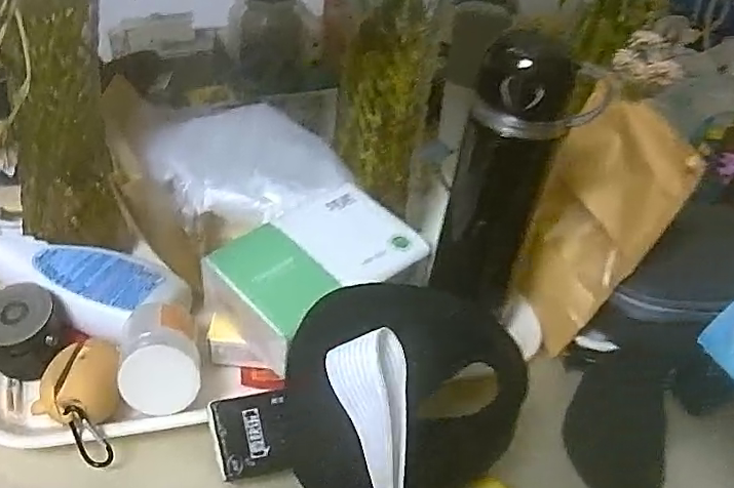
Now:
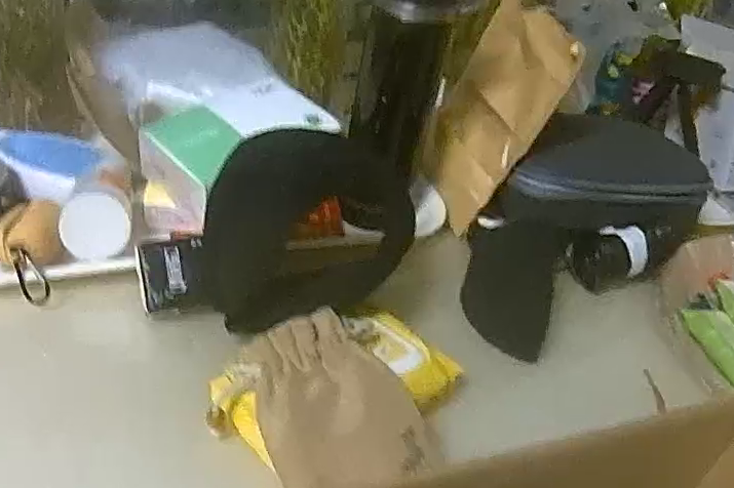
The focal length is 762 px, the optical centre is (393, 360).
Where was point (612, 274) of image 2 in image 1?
[718, 397]
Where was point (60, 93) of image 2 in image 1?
[102, 199]
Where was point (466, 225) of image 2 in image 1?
[563, 345]
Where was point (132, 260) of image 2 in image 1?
[204, 417]
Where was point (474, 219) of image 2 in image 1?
[572, 340]
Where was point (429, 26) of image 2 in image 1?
[536, 141]
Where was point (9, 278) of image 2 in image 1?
[64, 437]
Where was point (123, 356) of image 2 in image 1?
out of view
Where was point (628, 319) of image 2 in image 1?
out of view
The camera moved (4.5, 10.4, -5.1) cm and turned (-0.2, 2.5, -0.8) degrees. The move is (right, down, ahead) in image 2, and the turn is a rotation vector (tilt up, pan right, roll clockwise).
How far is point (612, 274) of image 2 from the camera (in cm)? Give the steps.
Match in image 1: (718, 397)
Lens distortion: too large to triangulate
Depth by eye ~ 61.9 cm
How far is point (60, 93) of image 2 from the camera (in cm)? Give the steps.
Match in image 1: (102, 199)
Lens distortion: too large to triangulate
Depth by eye ~ 58.9 cm
